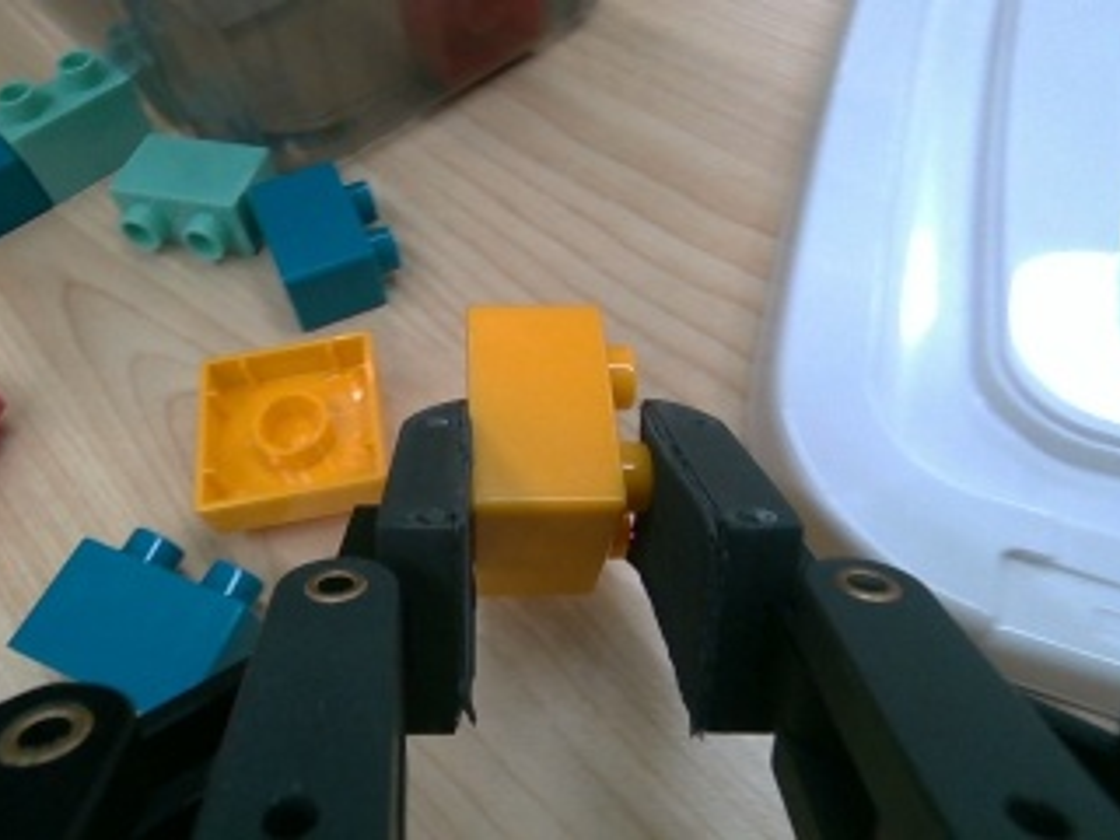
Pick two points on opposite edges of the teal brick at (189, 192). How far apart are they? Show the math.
Physical size ~ 2.3 cm
Opposite edges: (181, 242), (198, 142)
Size in pixels = sqrt((198 - 181)**2 + (242 - 142)**2) = 101 px
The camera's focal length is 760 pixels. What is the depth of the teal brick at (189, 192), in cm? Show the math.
Distance = focal length * physical size / size in pixels = 760 * 2.3 / 101 = 17.3 cm
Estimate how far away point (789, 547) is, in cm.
7.2
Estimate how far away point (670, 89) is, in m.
0.20
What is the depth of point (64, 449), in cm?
14.8
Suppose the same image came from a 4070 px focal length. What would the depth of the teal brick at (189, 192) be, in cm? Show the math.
Distance = focal length * physical size / size in pixels = 4070 * 2.3 / 101 = 92.7 cm
